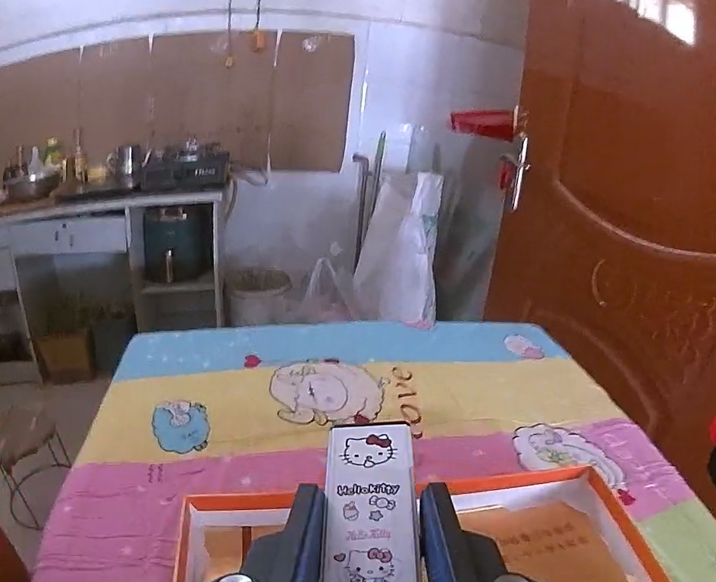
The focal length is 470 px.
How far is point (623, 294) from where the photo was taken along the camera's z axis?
0.73 m

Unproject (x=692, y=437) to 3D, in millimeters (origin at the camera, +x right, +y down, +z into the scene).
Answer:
(518, 202, 558)

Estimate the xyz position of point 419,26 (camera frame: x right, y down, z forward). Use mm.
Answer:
(266, -1259, 1930)

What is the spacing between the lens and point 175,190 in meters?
1.51

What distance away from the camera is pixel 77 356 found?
163.0 centimetres

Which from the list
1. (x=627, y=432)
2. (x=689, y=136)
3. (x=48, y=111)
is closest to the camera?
(x=627, y=432)

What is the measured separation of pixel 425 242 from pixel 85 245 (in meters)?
1.21

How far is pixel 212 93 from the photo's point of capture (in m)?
1.87

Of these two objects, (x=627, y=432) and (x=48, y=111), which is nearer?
(x=627, y=432)

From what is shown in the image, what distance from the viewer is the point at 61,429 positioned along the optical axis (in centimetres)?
137.4

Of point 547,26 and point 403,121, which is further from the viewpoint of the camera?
point 403,121

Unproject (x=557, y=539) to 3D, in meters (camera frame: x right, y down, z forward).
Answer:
(0.143, 0.171, 0.274)

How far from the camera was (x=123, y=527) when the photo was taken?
262mm

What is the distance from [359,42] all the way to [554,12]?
1253 millimetres

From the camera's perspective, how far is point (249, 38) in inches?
71.37

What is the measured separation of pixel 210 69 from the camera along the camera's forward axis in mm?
1827

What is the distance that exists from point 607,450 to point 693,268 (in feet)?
1.27

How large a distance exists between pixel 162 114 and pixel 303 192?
0.75 metres

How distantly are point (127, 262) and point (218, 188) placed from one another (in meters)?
0.54

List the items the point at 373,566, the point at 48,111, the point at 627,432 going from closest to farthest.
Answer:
the point at 373,566, the point at 627,432, the point at 48,111

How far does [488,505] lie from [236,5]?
213.1cm

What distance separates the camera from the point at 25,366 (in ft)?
5.19

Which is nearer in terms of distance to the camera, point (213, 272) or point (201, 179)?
point (201, 179)
